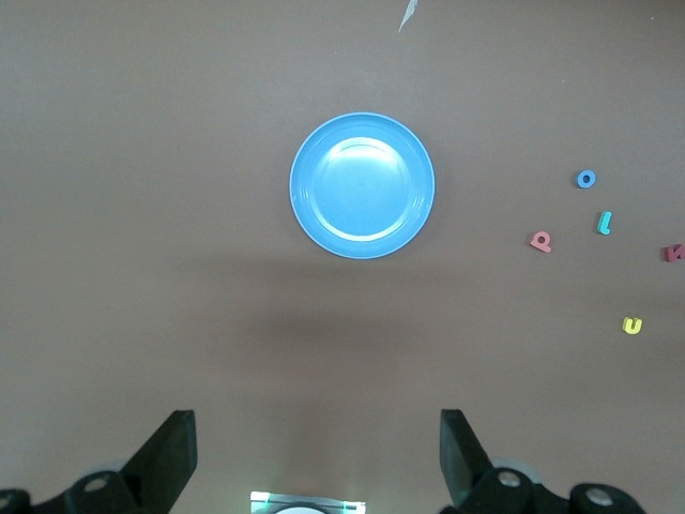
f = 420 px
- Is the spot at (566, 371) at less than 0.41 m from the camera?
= No
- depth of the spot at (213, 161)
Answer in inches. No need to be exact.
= 23
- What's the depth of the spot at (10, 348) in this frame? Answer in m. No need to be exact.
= 0.63
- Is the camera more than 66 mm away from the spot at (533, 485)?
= Yes
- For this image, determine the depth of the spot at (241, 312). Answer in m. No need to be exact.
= 0.62
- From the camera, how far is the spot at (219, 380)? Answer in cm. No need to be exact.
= 65
